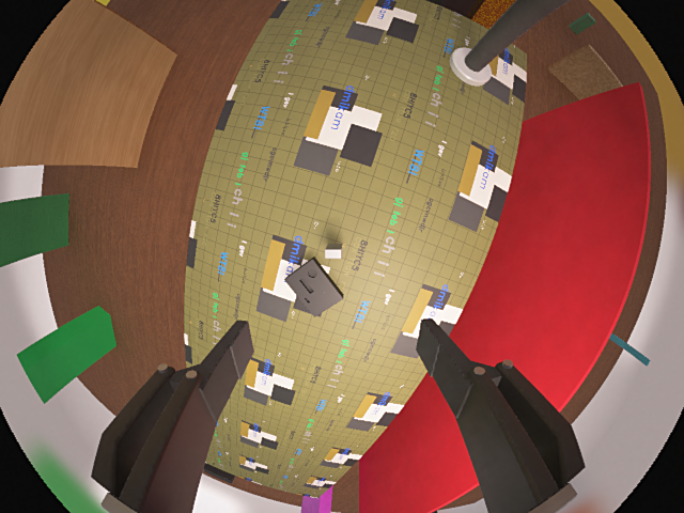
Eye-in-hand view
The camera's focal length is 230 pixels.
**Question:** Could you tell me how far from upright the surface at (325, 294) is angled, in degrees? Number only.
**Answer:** 90

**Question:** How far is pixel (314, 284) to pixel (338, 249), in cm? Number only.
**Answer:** 9

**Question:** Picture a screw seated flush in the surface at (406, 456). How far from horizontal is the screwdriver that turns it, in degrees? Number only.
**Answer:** 0

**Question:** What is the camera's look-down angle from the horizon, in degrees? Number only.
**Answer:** 77

